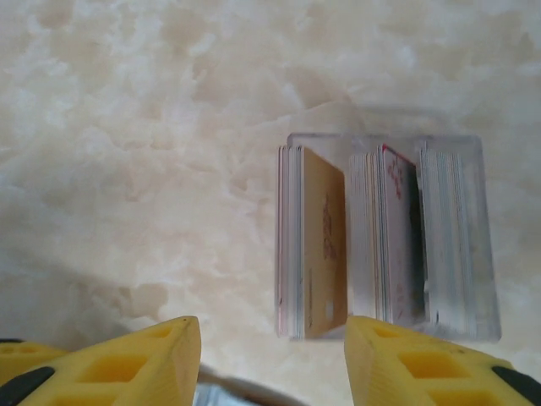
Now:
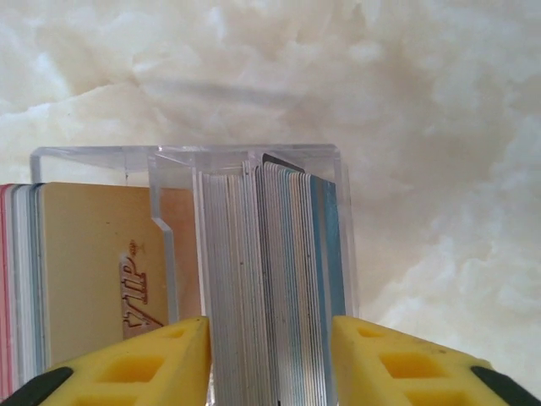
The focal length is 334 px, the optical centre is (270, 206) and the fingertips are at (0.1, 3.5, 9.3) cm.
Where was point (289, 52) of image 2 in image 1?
[465, 72]
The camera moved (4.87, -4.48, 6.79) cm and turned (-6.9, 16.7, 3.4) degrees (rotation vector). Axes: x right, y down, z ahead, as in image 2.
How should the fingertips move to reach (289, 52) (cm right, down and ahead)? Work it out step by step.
Same point in image 1: (465, 72)
Lens distortion: small
Without the rotation = (465, 72) rotated by (6.9, -16.7, -3.4) degrees = (349, 33)
Disparity in x = 349 − 289 = 60 px
Pixels from centre = 349 − 270 = 79 px
Depth = (focal length × move right − pixels from centre × move ahead) / disparity = (334 × 4.87 − 79 × 6.79) / 60 = (1626.58 − 536.41) / 60 = 1090.17 / 60 = 18.2 cm
Right of the camera = (x − centre x) × depth / focal length = (289 − 270) × 18.2 / 334 = 1.0 cm
Down from the camera = (y − centre y) × depth / focal length = (52 − 206) × 18.2 / 334 = -8.4 cm
From the fingertips = (right, down, depth) − fingertips = (1.0, -8.4, 18.2) − (0.1, 3.5, 9.3) = (0.9, -11.9, 8.9) cm
If I closed now, would that point be between the fingertips? no
